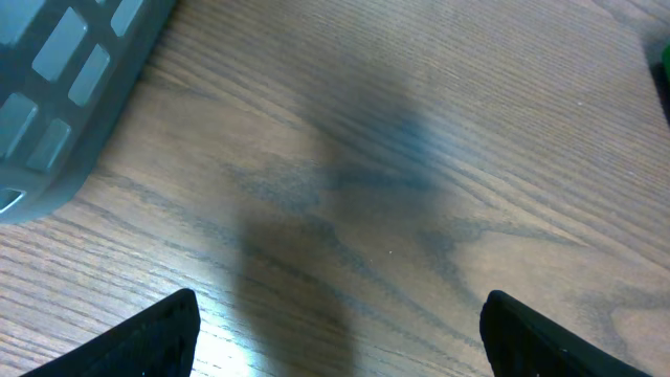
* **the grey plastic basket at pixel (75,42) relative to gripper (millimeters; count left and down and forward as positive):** 101, -66, 72
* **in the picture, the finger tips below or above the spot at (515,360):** above
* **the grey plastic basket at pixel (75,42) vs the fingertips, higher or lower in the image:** higher
